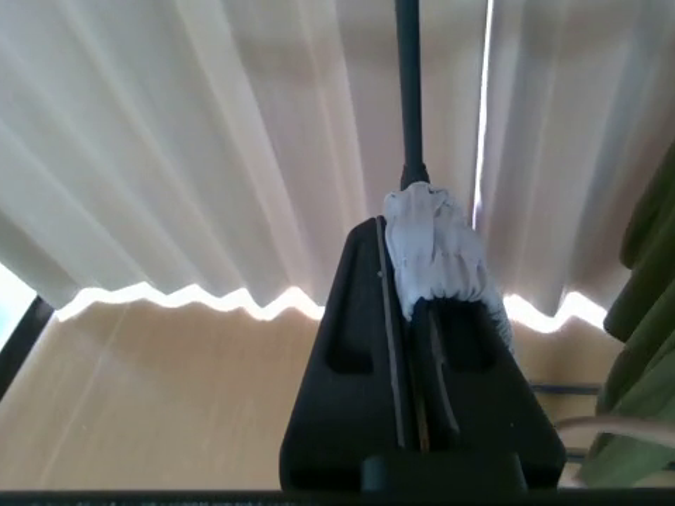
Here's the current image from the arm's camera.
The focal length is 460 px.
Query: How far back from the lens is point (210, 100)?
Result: 76.6 cm.
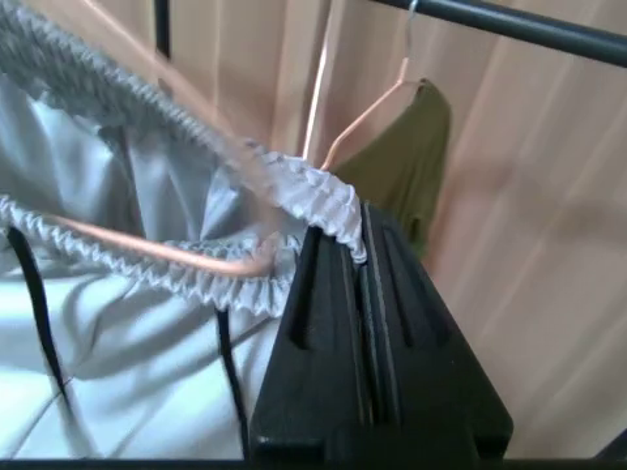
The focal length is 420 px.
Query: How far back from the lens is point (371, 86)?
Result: 66.0 cm.
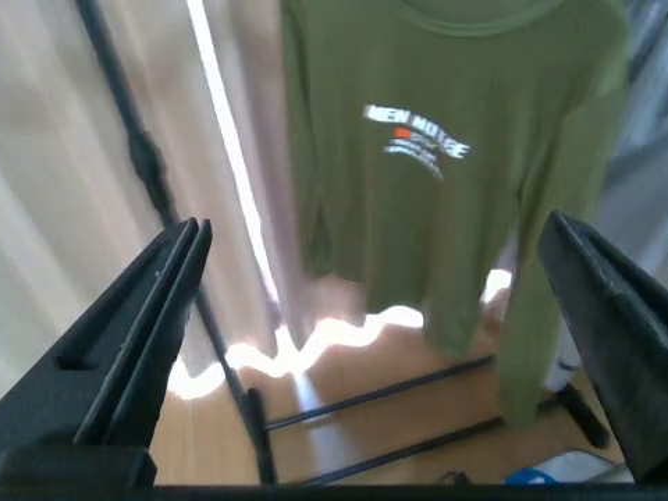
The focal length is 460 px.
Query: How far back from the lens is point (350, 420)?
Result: 104.8 cm.
